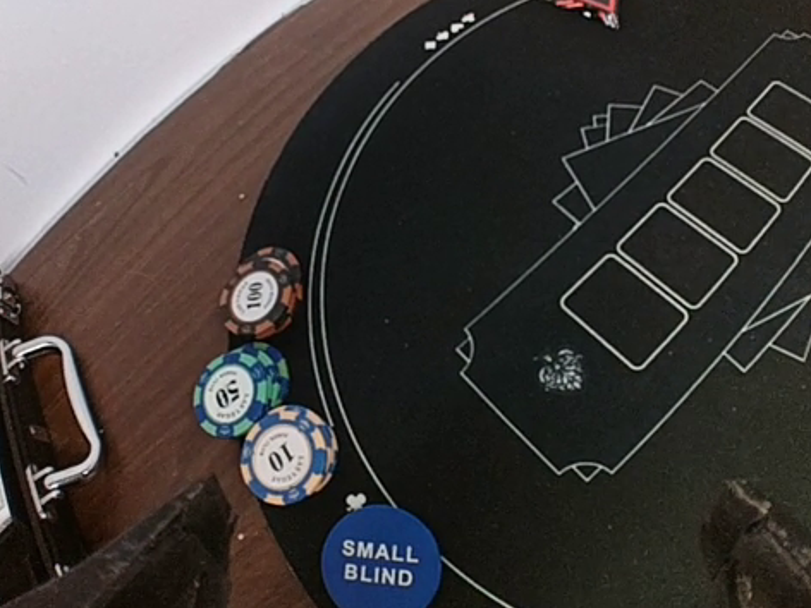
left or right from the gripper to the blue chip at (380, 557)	Left
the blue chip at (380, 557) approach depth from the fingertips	6 cm
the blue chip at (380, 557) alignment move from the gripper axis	3 cm to the left; 11 cm down
